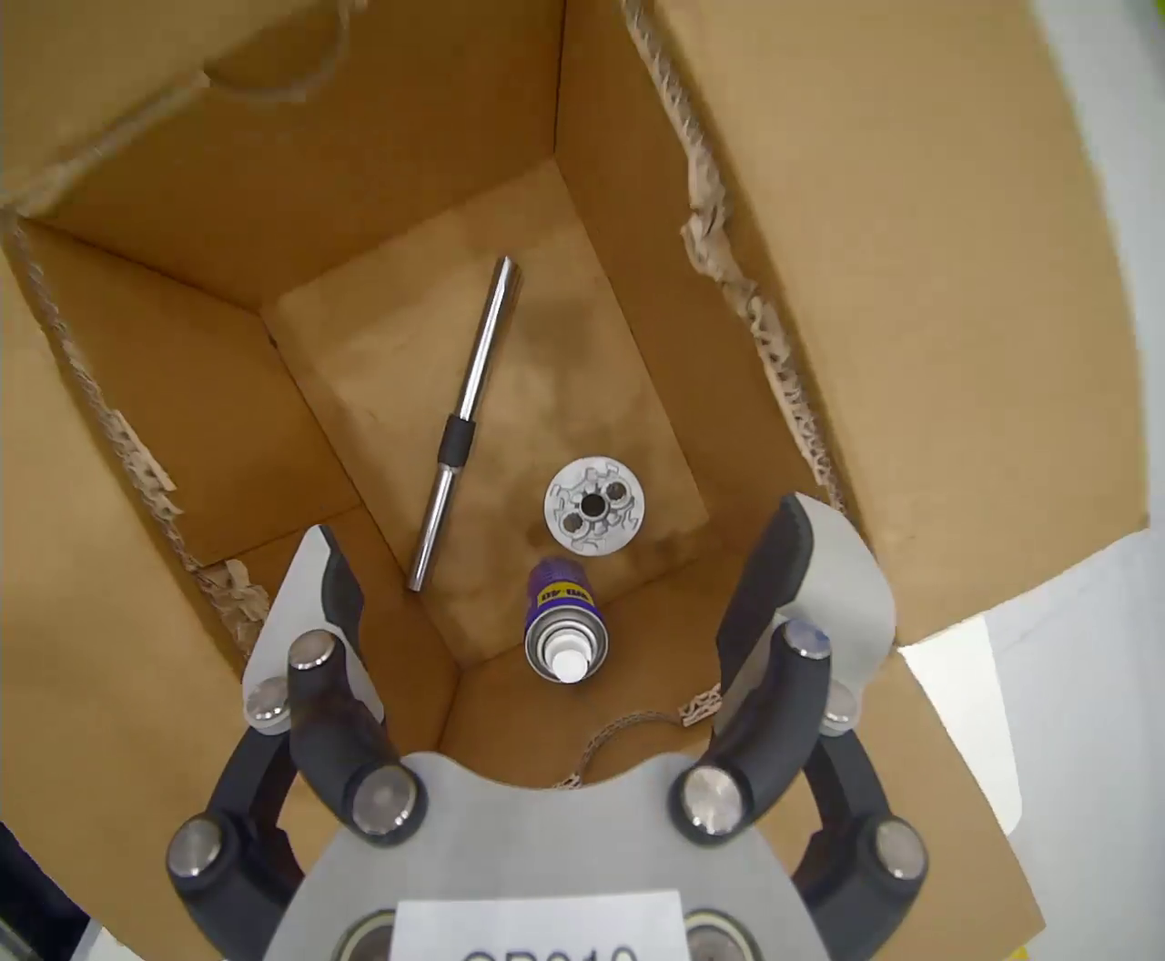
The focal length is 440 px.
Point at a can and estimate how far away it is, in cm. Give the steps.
Location: (565, 627)
Endpoints: (524, 621), (603, 621)
Apparent size = 603 − 524 = 79 px
Actual size ≈ 4.1 cm
Depth = focal length × actual size / apparent size = 440 × 4.1 / 79 = 22.8 cm
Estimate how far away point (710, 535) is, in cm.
32.0
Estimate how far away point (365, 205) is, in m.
0.231
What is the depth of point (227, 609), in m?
0.168
